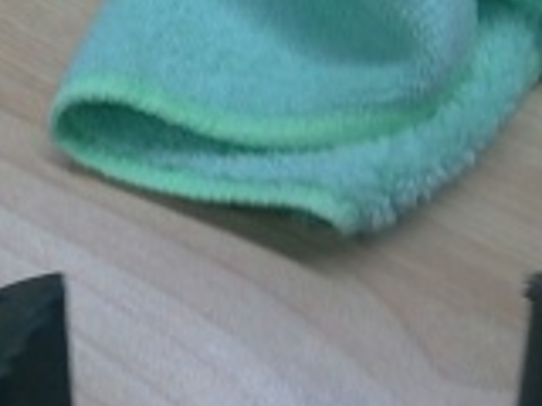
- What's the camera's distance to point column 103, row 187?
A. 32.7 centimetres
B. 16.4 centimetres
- B
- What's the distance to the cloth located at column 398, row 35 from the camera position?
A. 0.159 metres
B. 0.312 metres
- A
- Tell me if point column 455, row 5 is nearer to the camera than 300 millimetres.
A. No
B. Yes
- B
